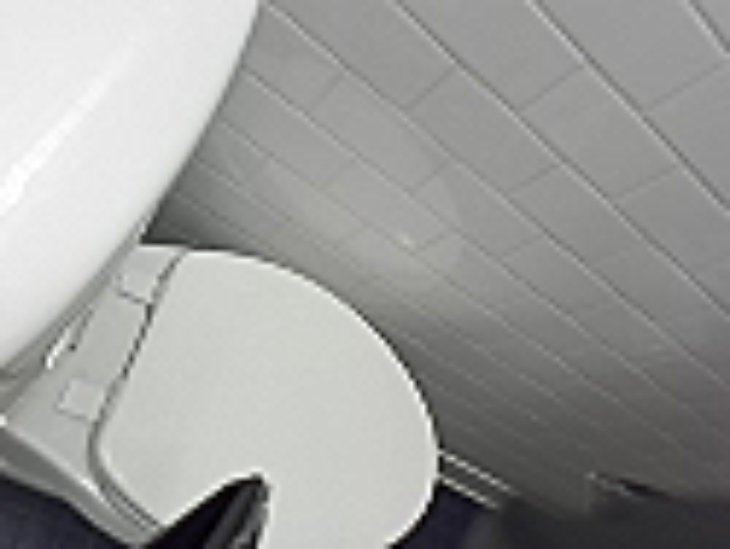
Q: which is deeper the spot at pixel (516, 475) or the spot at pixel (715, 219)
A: the spot at pixel (516, 475)
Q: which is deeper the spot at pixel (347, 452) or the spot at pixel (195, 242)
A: the spot at pixel (195, 242)
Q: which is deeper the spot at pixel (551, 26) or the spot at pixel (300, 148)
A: the spot at pixel (300, 148)
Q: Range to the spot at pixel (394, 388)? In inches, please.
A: 29.5 inches
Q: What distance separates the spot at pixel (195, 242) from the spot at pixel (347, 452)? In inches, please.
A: 15.4 inches
